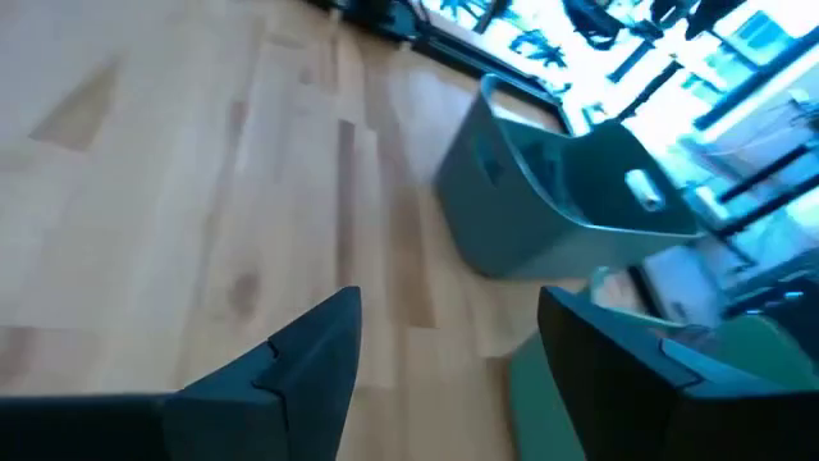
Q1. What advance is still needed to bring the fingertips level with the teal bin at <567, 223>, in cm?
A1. 21 cm

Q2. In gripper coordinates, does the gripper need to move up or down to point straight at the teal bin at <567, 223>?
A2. down

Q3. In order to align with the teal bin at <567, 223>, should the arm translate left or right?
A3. right

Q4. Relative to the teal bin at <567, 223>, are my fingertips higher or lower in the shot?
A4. lower

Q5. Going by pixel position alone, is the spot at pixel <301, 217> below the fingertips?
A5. no

